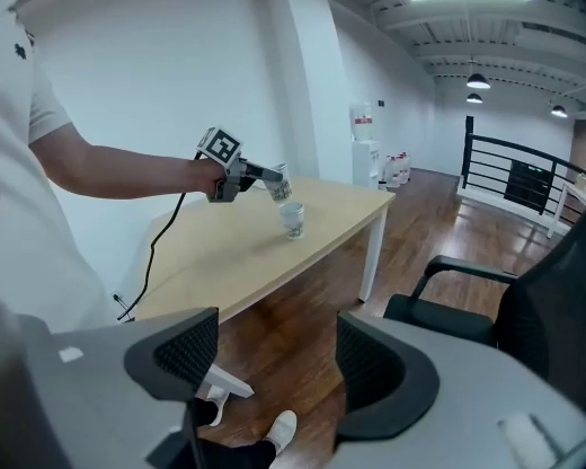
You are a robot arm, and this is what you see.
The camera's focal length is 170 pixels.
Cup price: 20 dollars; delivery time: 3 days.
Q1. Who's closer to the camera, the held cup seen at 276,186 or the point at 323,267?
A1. held cup seen at 276,186

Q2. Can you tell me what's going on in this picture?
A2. A person in a white top uses a hand-held gripper to hold one cup near another on a table in a bright, white-walled room.

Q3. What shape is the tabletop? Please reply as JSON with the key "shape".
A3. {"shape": "rectangular"}

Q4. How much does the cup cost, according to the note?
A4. The cup costs 20 dollars.

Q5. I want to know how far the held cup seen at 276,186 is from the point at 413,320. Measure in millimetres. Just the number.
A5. 646

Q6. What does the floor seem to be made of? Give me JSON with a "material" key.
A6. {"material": "wood"}

